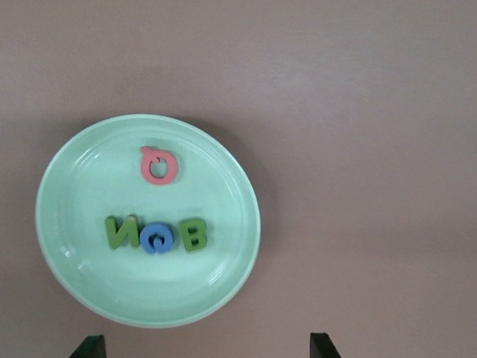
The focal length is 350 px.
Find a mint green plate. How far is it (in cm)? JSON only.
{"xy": [92, 181], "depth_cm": 31.3}
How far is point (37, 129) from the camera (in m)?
0.305
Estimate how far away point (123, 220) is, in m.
0.325
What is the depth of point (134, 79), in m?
0.293
